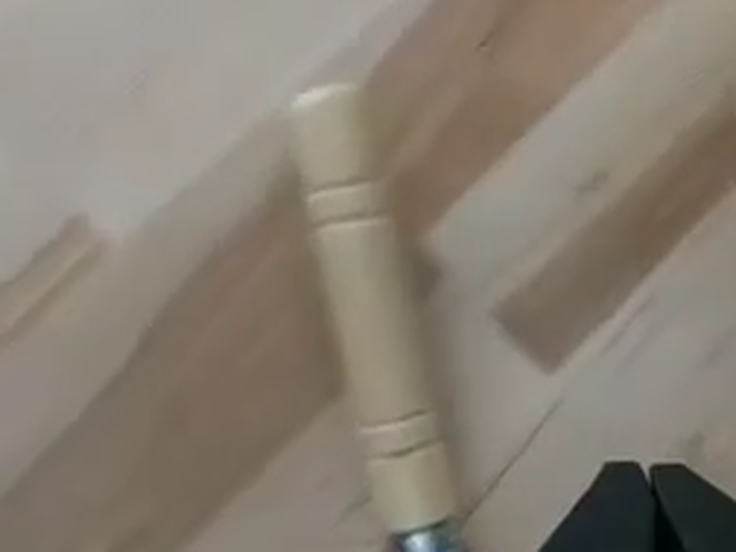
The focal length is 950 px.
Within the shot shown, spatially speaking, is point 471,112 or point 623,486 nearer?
point 623,486

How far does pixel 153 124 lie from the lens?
0.742ft

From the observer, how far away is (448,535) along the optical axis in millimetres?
207

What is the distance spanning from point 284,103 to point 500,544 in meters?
0.113

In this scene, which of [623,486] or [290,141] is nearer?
[623,486]

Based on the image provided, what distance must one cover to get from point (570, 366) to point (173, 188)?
0.322ft

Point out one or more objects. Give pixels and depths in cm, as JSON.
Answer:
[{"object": "wooden-handled trowel", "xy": [366, 340], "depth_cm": 19.9}]

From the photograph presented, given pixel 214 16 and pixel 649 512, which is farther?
pixel 214 16

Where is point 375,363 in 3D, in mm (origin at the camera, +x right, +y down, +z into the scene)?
(2, 18, 199)

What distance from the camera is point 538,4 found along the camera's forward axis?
228mm

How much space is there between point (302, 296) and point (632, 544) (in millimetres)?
150

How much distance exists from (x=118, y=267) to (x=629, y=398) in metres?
0.119

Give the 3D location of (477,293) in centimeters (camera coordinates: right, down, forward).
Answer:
(2.6, 0.4, 22.0)

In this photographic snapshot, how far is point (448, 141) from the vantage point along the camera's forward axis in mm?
225

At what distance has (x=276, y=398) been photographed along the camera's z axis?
0.218 meters

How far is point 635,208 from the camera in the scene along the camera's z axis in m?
0.222

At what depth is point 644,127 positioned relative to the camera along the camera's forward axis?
0.735 ft

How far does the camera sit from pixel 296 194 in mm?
224
